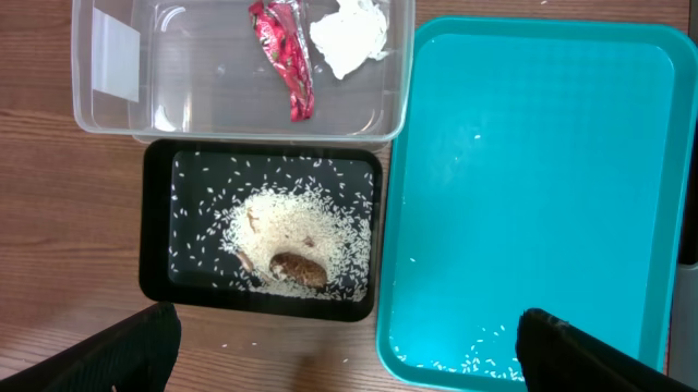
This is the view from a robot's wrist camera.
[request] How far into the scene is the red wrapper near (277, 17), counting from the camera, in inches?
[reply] 14.9 inches
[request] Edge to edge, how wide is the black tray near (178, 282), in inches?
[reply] 10.6 inches
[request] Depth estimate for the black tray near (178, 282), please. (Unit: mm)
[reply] 436 millimetres
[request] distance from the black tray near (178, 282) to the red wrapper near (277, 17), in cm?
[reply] 33.2 centimetres
